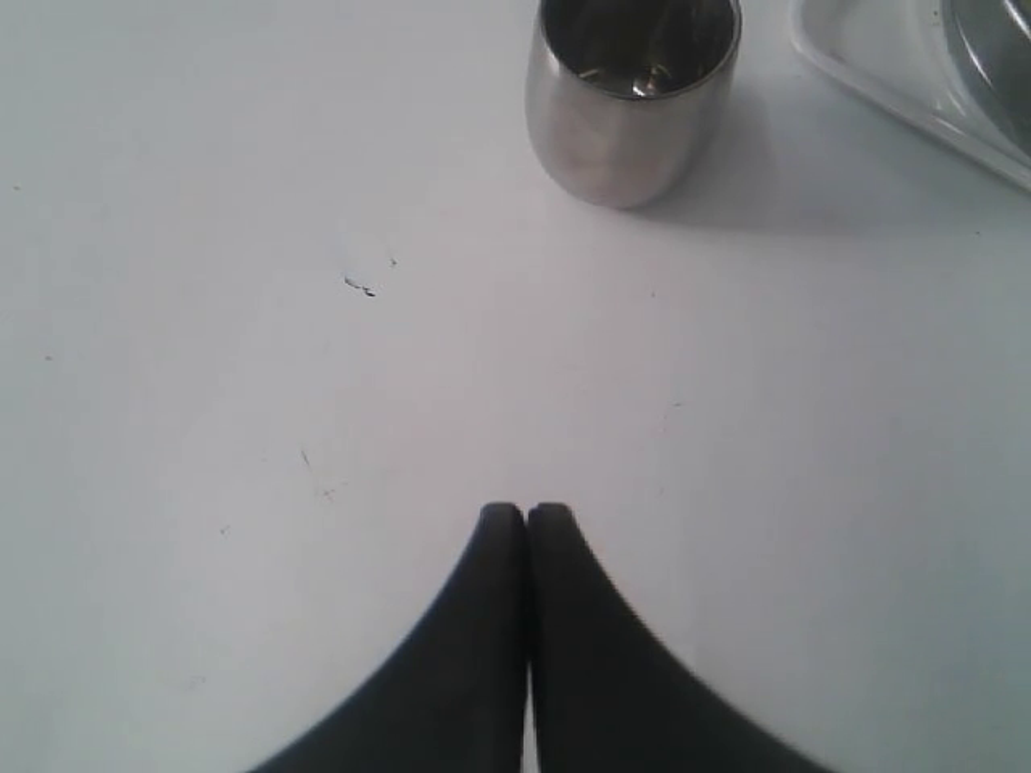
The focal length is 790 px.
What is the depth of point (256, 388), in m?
0.288
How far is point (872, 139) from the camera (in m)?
0.336
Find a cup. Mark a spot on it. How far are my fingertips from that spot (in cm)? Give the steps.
Where the fingertips would meet: at (523, 562), depth ≈ 12.0 cm
Cup: at (629, 81), depth ≈ 31.9 cm
Forward = object depth - fingertip depth = 31.9 - 12.0 = 19.9 cm
Right of the fingertips ≈ 4.5 cm
Down from the fingertips ≈ -14.0 cm
Distance = √(forward² + right² + down²) = √(19.9² + 4.5² + (-14.0)²) = 24.7 cm
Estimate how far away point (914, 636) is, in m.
0.259
